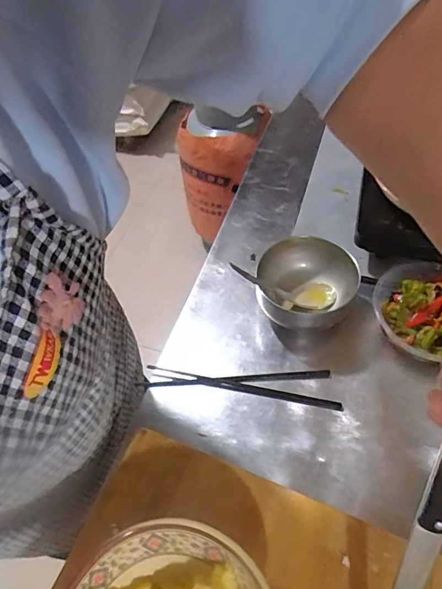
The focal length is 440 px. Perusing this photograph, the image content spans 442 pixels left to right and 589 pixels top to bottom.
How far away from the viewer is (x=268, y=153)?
81.0 cm

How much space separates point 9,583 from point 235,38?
4.183ft

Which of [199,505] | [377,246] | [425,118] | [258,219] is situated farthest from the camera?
[258,219]

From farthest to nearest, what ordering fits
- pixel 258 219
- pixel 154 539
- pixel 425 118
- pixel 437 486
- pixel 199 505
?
1. pixel 258 219
2. pixel 199 505
3. pixel 154 539
4. pixel 437 486
5. pixel 425 118

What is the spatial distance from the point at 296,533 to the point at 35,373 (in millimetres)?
309

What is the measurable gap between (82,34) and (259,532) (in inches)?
16.62

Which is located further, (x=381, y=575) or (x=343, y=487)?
(x=343, y=487)

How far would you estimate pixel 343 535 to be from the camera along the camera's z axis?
1.329 ft

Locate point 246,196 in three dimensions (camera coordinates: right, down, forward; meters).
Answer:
(0.043, -0.169, 0.752)

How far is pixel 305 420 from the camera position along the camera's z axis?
0.498 meters

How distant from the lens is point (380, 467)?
18.12 inches

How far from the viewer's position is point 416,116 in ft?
0.787

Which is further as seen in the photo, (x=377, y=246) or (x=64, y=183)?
(x=377, y=246)

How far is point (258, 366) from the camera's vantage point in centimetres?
54.1

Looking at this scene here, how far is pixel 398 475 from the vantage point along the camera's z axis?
452 mm

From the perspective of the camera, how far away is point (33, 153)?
23.4 cm

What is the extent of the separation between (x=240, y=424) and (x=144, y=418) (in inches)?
4.49

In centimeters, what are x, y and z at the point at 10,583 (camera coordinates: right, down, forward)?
(-50.6, 69.7, 104.9)

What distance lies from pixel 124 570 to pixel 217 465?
127 mm

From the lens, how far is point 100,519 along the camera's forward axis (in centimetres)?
43.5

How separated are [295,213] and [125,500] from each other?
47.8 cm

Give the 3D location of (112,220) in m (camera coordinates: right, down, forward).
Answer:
(-0.090, -0.062, 0.362)

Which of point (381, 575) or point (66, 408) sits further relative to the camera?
point (381, 575)
